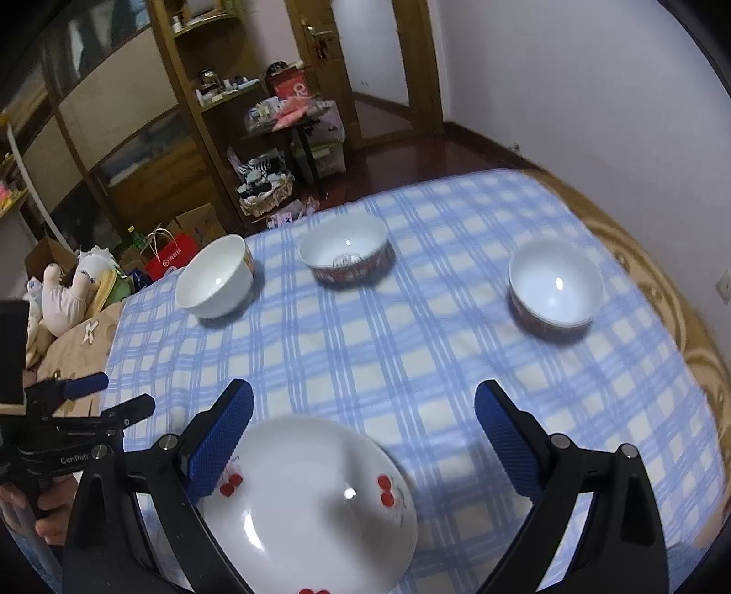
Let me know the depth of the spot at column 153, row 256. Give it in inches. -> 35.6 in, roughly.
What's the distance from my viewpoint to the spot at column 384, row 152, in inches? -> 68.8 in from the camera.
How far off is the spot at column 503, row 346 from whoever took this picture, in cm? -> The camera is 25.2 cm from the spot at column 503, row 346.
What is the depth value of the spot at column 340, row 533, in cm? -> That's 18.0 cm.
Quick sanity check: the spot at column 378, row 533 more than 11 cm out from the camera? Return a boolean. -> True
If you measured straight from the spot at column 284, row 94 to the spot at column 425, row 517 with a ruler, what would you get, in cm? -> Straight line: 182.5 cm.
